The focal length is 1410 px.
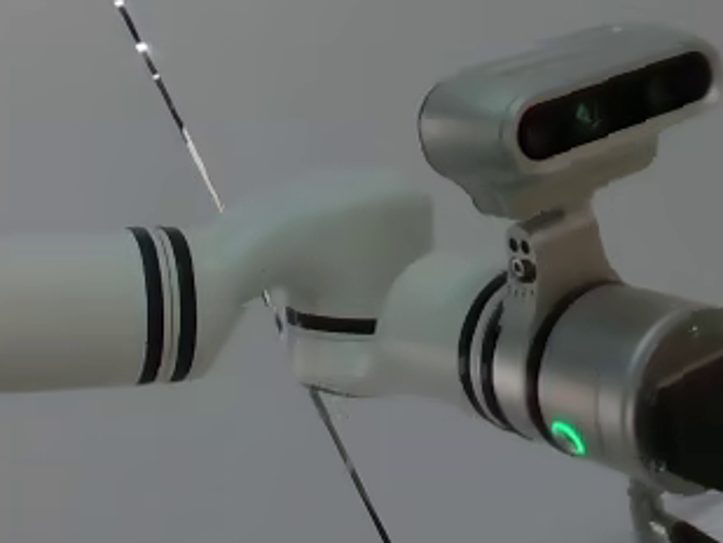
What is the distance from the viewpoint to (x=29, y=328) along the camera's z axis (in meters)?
0.52

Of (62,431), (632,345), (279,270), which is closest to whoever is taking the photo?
(632,345)

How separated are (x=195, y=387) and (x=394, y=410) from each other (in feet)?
0.42

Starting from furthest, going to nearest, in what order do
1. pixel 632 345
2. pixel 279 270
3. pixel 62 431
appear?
pixel 62 431, pixel 279 270, pixel 632 345

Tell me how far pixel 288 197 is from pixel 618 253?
0.41 m

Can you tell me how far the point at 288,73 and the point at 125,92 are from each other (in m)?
0.10

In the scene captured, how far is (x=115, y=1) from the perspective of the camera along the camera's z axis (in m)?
0.88

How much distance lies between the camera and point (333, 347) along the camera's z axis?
1.905 feet

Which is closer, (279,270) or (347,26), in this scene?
(279,270)

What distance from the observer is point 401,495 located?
91.8 cm

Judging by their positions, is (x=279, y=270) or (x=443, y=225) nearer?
(x=279, y=270)

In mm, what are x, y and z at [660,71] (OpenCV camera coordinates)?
(99, -66, 461)

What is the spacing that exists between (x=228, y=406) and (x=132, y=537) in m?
0.10

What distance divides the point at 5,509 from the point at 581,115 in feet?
1.77

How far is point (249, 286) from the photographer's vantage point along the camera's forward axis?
568 millimetres

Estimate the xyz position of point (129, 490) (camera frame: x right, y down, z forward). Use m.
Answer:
(-0.140, 0.133, 0.882)

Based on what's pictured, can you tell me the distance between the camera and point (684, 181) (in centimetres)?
94.6

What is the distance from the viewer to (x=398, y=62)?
91.2 centimetres

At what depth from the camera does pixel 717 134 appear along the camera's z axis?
0.95 meters

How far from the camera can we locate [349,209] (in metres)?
0.57

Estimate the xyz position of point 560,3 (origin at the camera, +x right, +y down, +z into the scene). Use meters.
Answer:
(0.132, -0.178, 0.931)
